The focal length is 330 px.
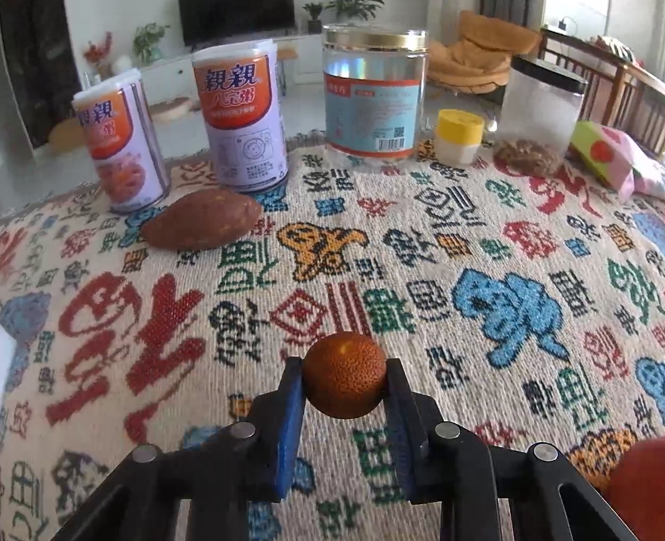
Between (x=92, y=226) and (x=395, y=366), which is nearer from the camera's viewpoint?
(x=395, y=366)

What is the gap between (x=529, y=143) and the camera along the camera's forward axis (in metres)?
0.275

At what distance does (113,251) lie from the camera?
0.714ft

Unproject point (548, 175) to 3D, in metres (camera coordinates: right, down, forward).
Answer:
(0.227, -0.103, 0.283)

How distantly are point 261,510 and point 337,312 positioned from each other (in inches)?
4.23

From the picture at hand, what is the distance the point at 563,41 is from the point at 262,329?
2318 mm

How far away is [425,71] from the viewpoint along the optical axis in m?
0.225

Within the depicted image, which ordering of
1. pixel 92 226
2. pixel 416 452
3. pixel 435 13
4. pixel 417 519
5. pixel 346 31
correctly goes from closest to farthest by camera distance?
pixel 416 452, pixel 417 519, pixel 346 31, pixel 92 226, pixel 435 13

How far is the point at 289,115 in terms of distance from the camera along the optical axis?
175.8 centimetres

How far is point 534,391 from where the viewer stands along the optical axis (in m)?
0.136

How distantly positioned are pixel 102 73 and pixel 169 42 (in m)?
0.626

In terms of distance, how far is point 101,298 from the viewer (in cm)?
18.6

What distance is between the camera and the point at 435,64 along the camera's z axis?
1.411 meters

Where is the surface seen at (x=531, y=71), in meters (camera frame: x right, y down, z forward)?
(0.181, -0.187, 0.222)

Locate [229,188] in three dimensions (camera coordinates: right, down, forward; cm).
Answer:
(-8.4, -6.7, 25.4)

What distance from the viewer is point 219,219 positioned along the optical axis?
19.5 centimetres

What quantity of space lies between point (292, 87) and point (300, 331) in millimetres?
2427

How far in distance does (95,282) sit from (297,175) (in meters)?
0.184

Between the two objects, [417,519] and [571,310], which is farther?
[571,310]

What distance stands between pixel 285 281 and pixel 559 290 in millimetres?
177

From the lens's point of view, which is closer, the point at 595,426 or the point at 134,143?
the point at 595,426

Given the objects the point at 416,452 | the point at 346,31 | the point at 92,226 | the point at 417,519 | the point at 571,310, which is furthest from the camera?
the point at 92,226

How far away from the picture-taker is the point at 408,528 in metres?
0.100
